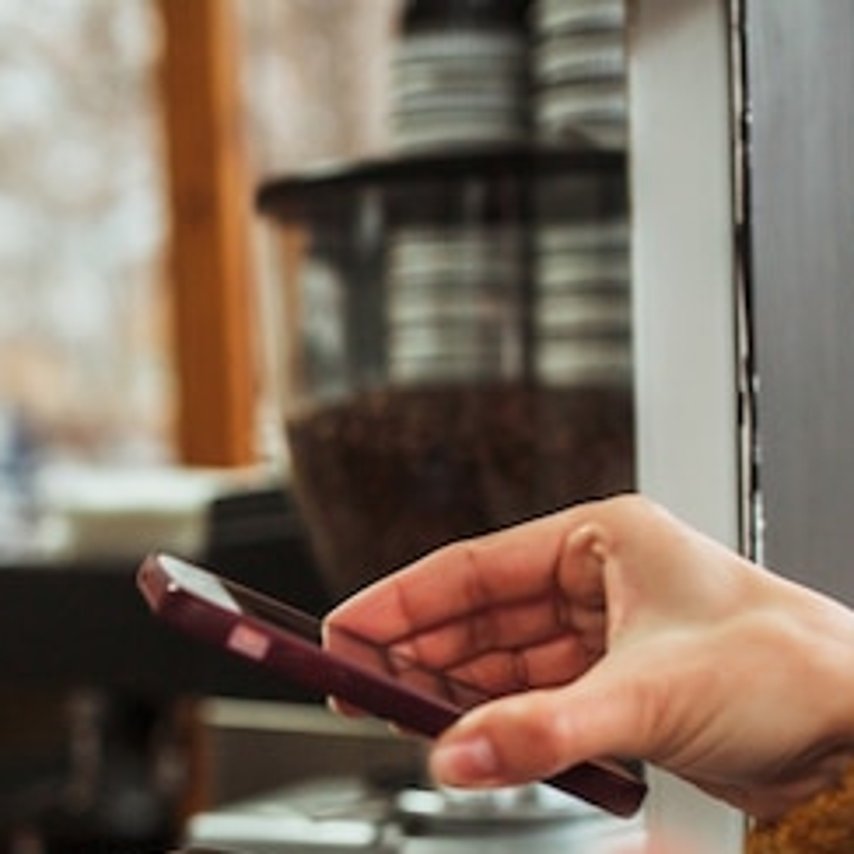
In this image, the depth of the smartphone near (344,666) is roughly 0.8 metres.
In this image, the depth of the coffee grinder near (421,463) is roughly 1.3 metres.
In this image, the depth of point (533,383) is roughly 1.2 metres.
In this image, the depth of point (572,194) is roughly 1.2 metres.
In this image, the depth of point (575,246) is roughly 1.2 metres.
